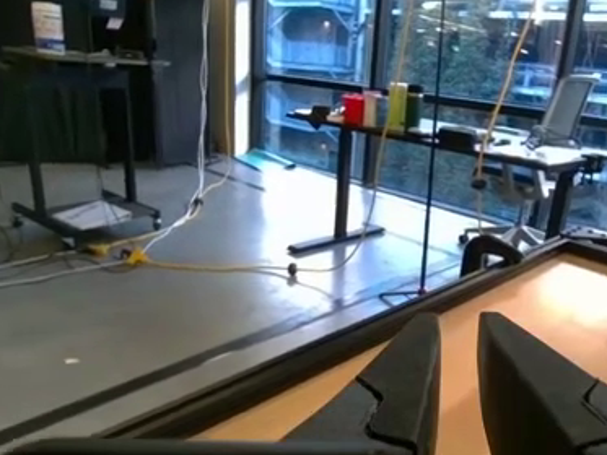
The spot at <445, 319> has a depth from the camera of 0.54 m.
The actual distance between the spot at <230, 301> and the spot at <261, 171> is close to 2.47 m.
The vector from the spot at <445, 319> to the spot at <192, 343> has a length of 1.67 m.
